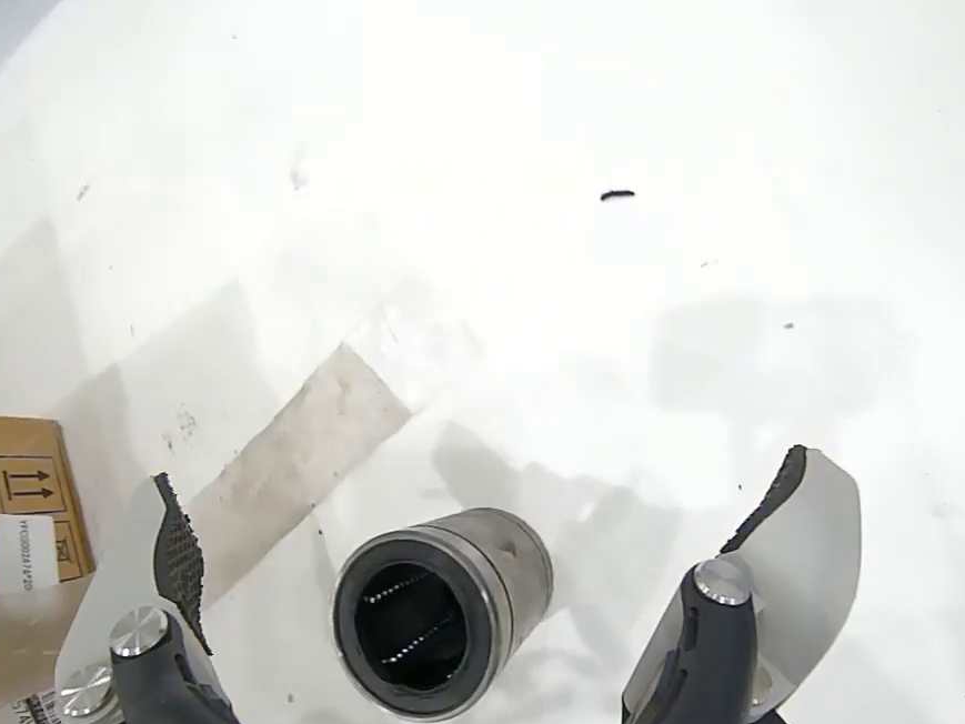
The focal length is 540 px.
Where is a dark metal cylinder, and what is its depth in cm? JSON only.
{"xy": [433, 603], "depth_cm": 16.8}
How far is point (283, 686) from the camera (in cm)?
24.0
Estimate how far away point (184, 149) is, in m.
0.269
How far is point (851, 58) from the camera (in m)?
0.164
